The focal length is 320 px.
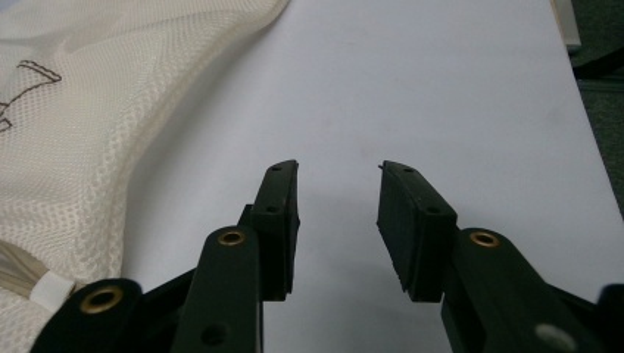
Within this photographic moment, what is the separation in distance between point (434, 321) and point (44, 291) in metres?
0.174

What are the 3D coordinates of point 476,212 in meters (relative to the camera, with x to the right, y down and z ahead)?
(0.073, 0.016, 0.142)

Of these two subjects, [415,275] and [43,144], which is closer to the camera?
[415,275]

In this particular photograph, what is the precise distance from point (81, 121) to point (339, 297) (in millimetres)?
218

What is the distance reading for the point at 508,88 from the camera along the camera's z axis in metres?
0.179

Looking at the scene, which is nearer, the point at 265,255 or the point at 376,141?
the point at 265,255

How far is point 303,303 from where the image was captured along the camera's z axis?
13.2cm

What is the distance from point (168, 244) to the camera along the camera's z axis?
158mm

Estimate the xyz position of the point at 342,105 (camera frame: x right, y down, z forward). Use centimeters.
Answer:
(1.8, -4.3, 19.3)

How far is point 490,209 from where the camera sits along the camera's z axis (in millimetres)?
141

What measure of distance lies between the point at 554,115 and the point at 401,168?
123mm

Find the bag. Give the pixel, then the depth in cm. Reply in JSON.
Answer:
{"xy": [89, 111], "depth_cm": 23.1}

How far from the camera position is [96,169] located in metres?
0.163

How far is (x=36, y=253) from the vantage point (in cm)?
16.5

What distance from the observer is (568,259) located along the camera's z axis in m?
0.125

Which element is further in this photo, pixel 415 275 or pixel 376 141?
pixel 376 141

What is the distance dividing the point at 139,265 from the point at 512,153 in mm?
190

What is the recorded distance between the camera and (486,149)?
15.9 cm
